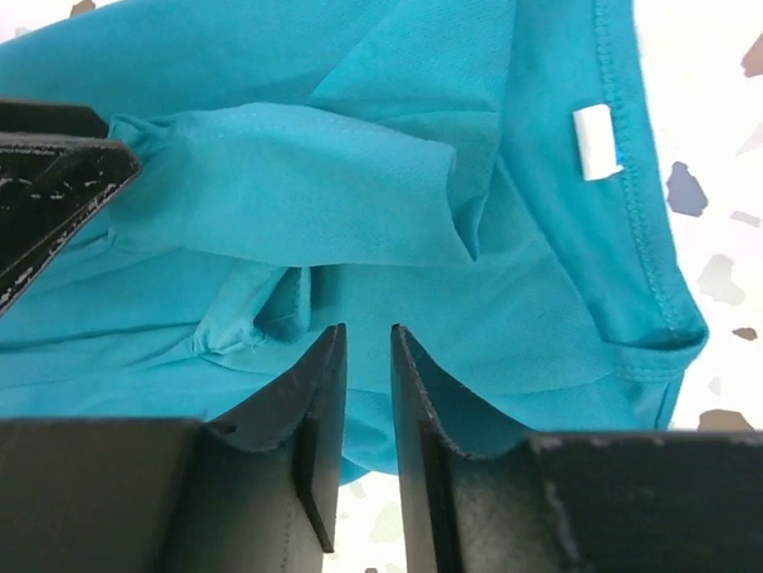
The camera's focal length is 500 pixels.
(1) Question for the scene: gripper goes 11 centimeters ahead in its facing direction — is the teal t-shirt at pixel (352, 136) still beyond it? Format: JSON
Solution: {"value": false}
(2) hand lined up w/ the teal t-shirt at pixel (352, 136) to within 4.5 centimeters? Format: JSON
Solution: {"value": true}
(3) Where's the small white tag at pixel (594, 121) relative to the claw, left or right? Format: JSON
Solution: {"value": "right"}
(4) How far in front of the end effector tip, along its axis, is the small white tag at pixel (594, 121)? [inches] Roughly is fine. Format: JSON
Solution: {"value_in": 3}
